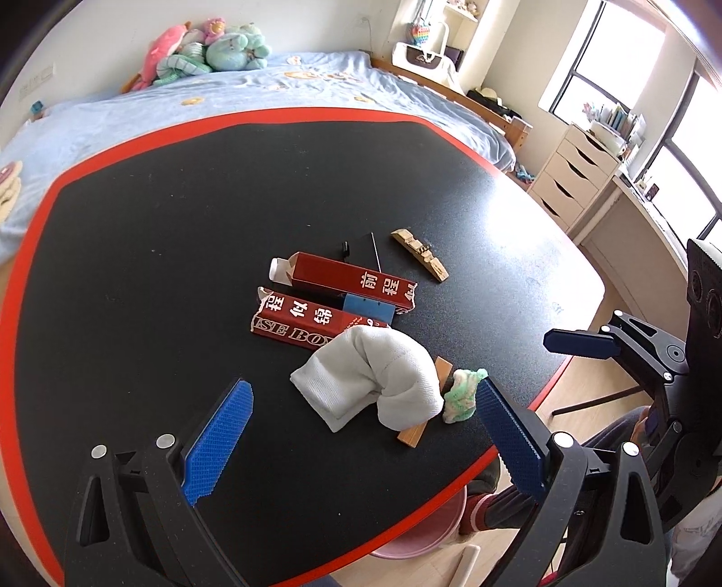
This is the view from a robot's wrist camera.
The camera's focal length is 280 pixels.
Range to the spot at [374, 446] in cm?
=> 13.5 cm or so.
What is the distance between the spot at [214, 263] and the spot at [435, 177], measured point to point in cm?
=> The distance is about 28.1 cm.
What distance is the spot at [435, 177] from the camera at in cm?
=> The spot at [435, 177] sits about 32.2 cm away.
The spot at [272, 443] and the spot at [594, 304]: which of them is farther from the lens?
=> the spot at [594, 304]
quick check: the spot at [497, 216] or the spot at [214, 263] closer to cam?
=> Going with the spot at [214, 263].
